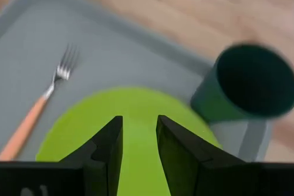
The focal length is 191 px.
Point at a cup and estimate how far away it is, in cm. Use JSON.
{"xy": [248, 81], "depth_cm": 22.5}
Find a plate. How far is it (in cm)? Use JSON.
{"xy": [84, 125], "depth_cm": 25.5}
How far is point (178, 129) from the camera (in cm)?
8.5
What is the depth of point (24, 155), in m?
0.257
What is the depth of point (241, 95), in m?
0.244
